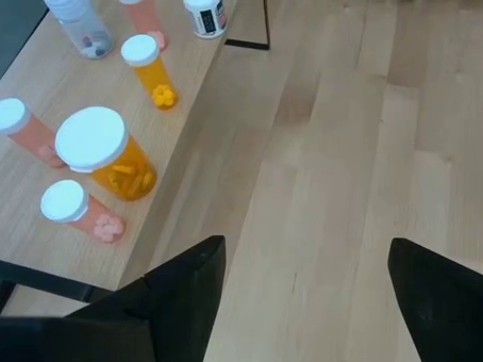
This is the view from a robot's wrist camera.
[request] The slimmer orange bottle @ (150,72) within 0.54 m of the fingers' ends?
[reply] Yes.
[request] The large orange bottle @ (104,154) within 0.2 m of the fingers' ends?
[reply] Yes.
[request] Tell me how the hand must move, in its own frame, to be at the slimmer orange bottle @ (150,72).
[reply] Left: 0.111 m, up: 0.054 m and forward: 0.190 m.
